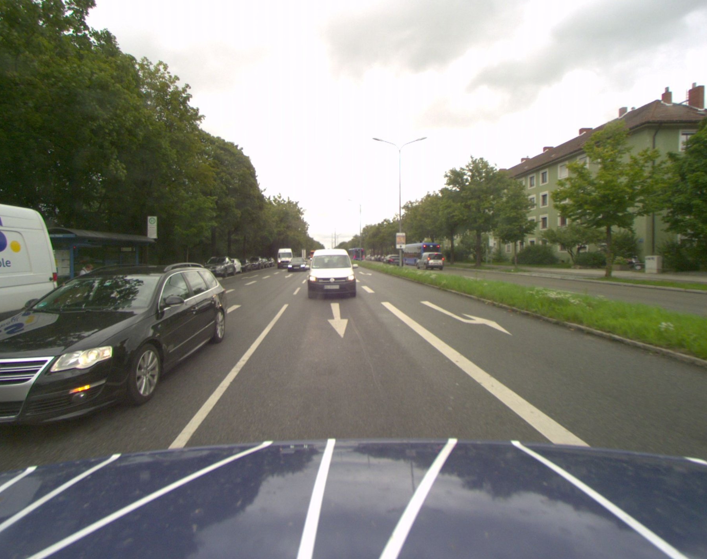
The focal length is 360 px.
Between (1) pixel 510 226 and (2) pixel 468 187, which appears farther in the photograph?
(2) pixel 468 187

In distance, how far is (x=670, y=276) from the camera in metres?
23.9

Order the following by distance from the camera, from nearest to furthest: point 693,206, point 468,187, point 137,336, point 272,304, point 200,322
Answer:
1. point 137,336
2. point 200,322
3. point 272,304
4. point 693,206
5. point 468,187

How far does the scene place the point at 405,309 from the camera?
1106 centimetres

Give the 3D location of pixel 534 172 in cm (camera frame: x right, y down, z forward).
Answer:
(2419, -1439, 4914)

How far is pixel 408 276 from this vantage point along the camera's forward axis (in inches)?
844

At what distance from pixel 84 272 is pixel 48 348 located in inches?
519

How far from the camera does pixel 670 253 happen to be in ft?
82.9

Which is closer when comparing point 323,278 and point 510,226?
point 323,278

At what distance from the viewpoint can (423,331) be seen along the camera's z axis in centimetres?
799

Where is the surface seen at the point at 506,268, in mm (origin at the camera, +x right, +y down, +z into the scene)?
(16271, -1303, 39495)

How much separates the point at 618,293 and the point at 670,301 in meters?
2.63

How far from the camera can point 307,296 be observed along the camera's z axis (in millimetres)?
14681

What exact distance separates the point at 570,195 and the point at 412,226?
40.5 m

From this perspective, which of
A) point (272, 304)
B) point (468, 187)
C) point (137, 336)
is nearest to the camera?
point (137, 336)

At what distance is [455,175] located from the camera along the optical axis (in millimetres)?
38493

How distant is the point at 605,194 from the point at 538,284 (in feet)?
18.5

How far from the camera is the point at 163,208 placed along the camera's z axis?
21.9m

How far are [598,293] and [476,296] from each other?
745 cm

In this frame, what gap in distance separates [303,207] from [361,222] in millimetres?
14975

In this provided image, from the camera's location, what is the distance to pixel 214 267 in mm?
27645

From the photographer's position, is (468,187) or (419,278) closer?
(419,278)

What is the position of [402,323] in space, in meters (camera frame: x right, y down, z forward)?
(1.16, 1.05, 8.84)
